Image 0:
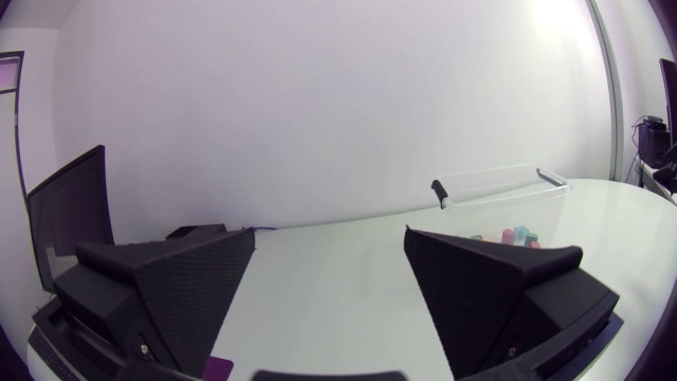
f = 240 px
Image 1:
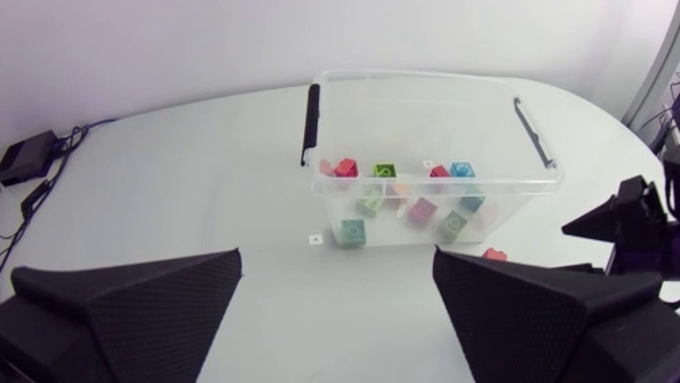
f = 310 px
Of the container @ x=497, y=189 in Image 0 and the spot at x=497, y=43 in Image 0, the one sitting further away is the spot at x=497, y=43 in Image 0.
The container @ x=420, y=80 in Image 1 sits 0.383 m from the camera.
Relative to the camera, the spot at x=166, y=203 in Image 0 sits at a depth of 0.871 m.
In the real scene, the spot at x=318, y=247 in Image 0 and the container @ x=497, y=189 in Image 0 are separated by 0.505 m, point to point.
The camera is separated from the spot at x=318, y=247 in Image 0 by 0.668 m.
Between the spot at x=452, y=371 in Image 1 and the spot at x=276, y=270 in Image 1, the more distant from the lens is the spot at x=276, y=270 in Image 1.
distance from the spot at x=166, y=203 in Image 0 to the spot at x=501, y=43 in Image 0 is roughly 1.491 m
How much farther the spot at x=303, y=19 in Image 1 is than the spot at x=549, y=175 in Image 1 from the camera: 0.239 m.
